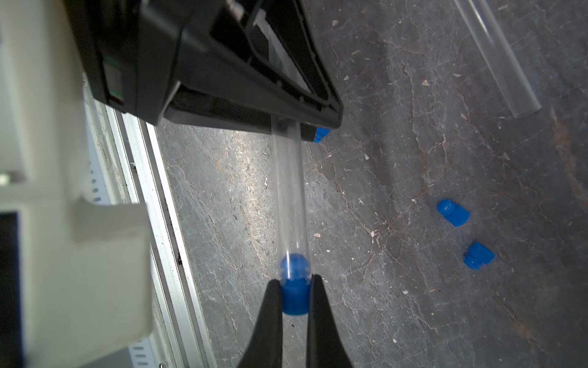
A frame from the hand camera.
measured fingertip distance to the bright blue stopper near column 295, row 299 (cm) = 1.1
